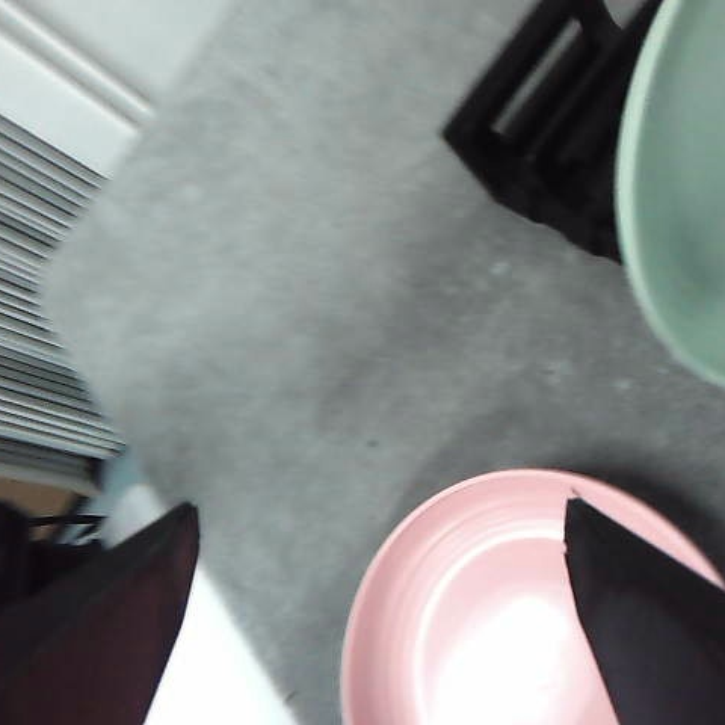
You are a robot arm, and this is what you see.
Horizontally, the pink plate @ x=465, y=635 is offset from the gripper to the right.
Projected onto the approach axis, the distance from the fingertips to the pink plate comes to 0.18 metres.
In the tool frame, the up-or-down offset from the tool line to the pink plate is 0.19 metres down.
